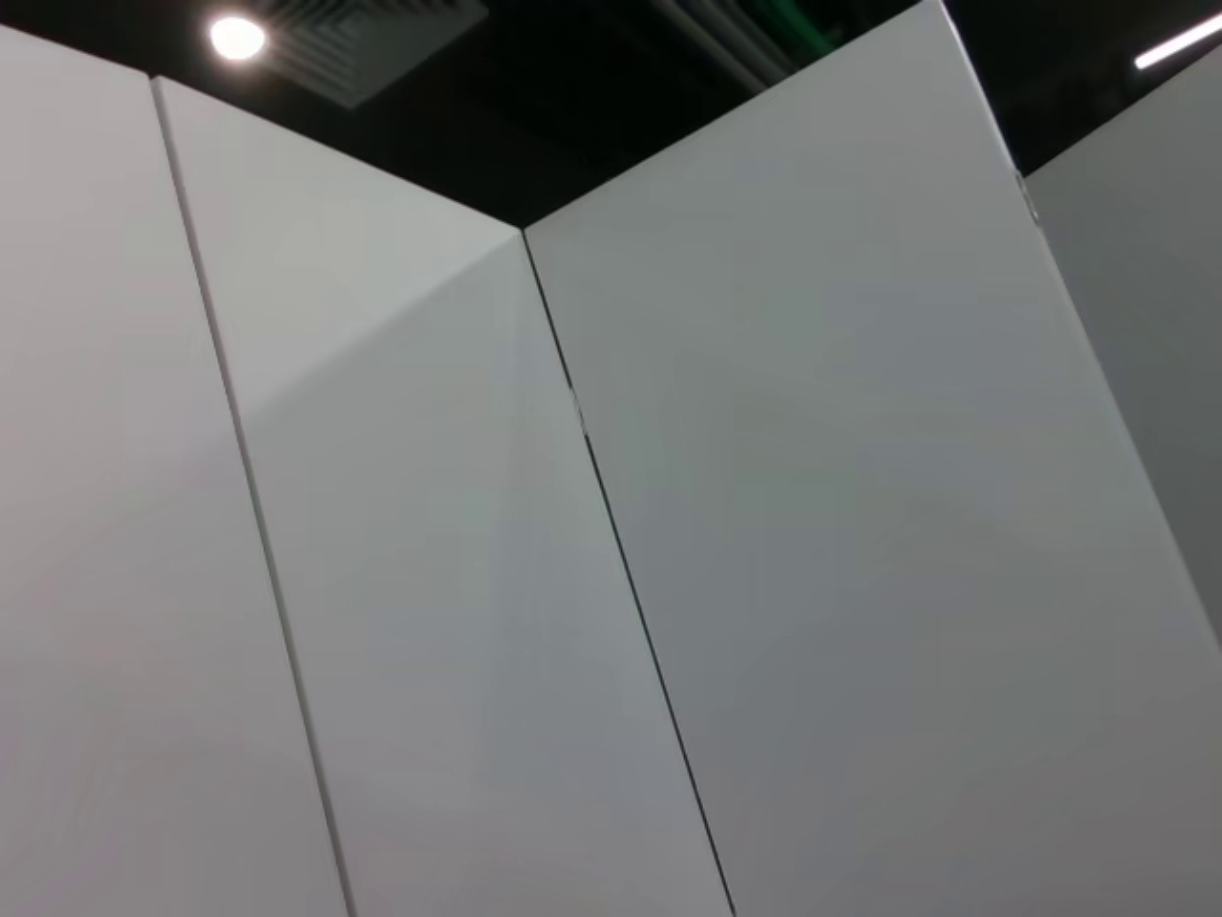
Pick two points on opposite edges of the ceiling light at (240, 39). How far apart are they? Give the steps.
True span ≈ 11.1 cm
Opposite edges: (210, 39), (264, 39)
Span in pixels = 264 − 210 = 54 px
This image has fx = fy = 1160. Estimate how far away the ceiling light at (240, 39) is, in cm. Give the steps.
Distance = focal length × true span / span in pixels = 1160 × 11.1 / 54 = 238.4 cm
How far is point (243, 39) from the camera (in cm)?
252.4
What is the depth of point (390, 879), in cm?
60.3
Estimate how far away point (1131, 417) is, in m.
1.268
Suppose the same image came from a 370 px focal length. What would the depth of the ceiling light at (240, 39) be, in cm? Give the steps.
Distance = focal length × true span / span in pixels = 370 × 11.1 / 54 = 76.1 cm
